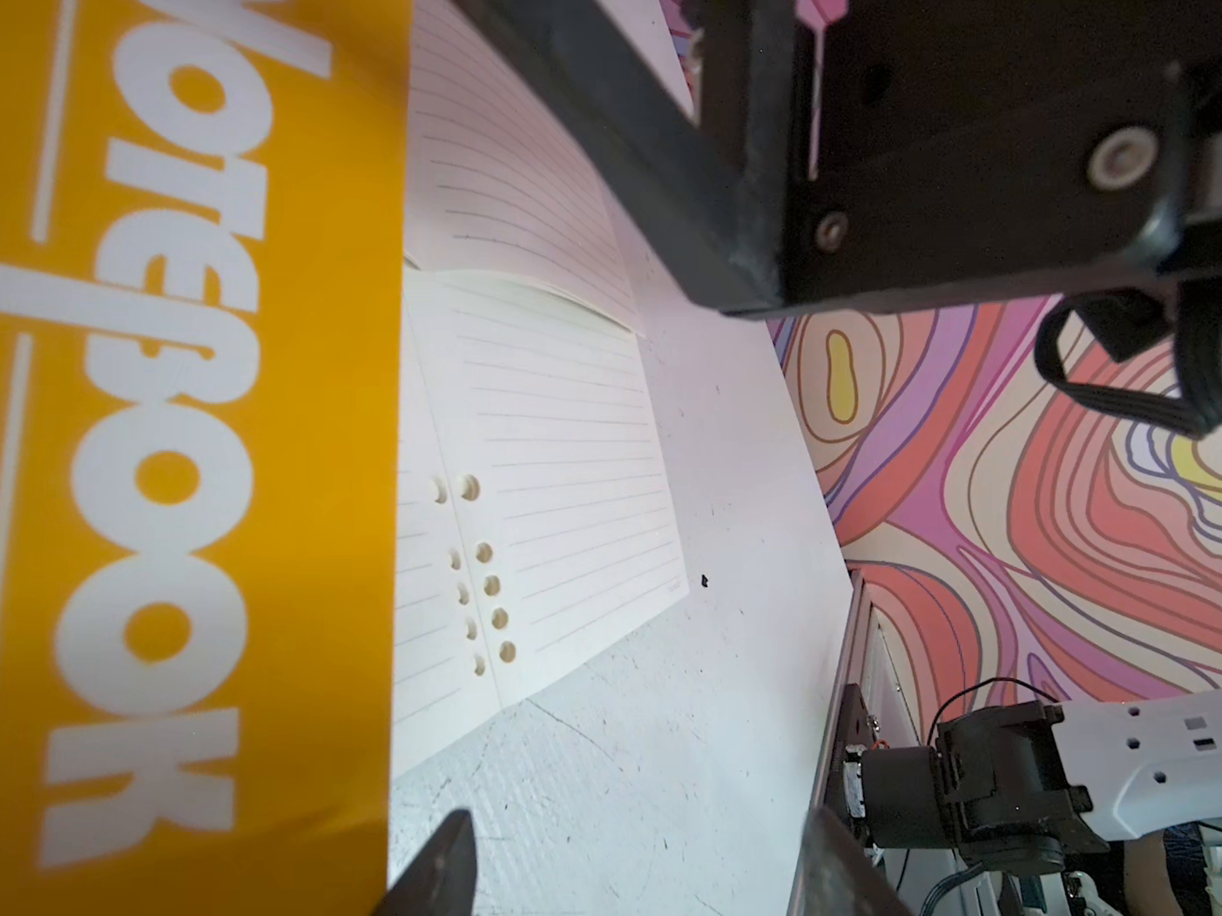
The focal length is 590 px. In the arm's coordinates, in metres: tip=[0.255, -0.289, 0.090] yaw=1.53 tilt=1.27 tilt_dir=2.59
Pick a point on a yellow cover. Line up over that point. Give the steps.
Yellow cover: pixel (95, 542)
Spot straight below the gripper: (354, 848)
Offset right in the picture ≈ -0.070 m
Offset up in the picture ≈ 0.034 m
Picture right, in the arm's axes = (cos(yaw), sin(yaw)) = (cos(1.53), sin(1.53)) = (0.041, 0.999)
Picture up, in the arm's axes = (-sin(yaw), cos(yaw)) = (-0.999, 0.041)
Move = offset right · picture right + offset up · picture up = -0.070 · (0.041, 0.999) + 0.034 · (-0.999, 0.041) = (-0.037, -0.069) m
New position = tip + move = (0.255, -0.289) + (-0.037, -0.069) = (0.218, -0.358) m
Distance to move = √((-0.037)² + (-0.069)²) = 0.078 m
Lined up before the move (within 0.02 m)? 0.078 ≥ 0.02, so no
